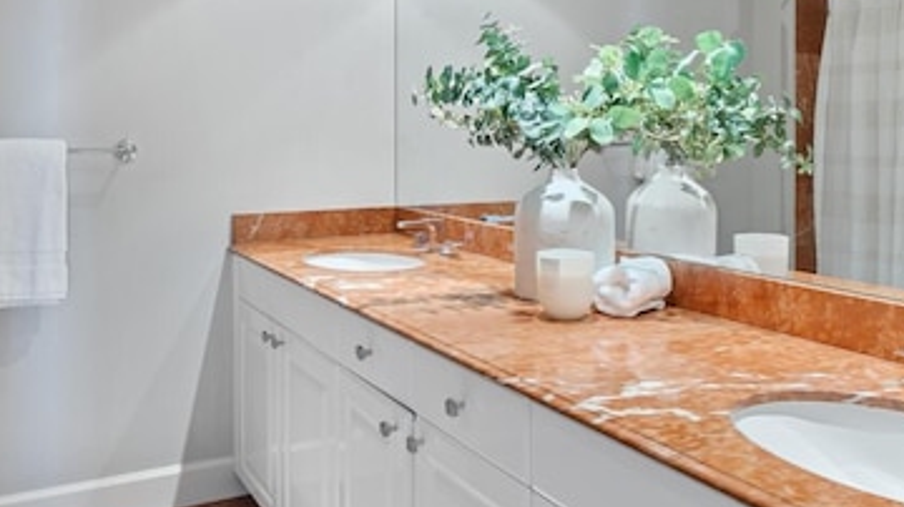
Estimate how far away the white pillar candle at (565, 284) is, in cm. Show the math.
Edge pixels: (565, 248), (565, 320)
Real size ≈ 14.3 cm
Apparent size = 320 - 248 = 72 px
Focal length ≈ 850 px
Distance = focal length × real size / apparent size = 850 × 14.3 / 72 = 168.8 cm
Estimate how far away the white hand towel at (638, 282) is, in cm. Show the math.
Edge pixels: (593, 285), (673, 285)
Real size ≈ 16.3 cm
Apparent size = 673 - 593 = 80 px
Distance = focal length × real size / apparent size = 850 × 16.3 / 80 = 173.2 cm
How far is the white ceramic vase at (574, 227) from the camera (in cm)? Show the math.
Edge pixels: (534, 186), (533, 300)
Real size ≈ 25.7 cm
Apparent size = √((534 - 533)² + (300 - 186)²) = 114 px
Distance = focal length × real size / apparent size = 850 × 25.7 / 114 = 191.6 cm
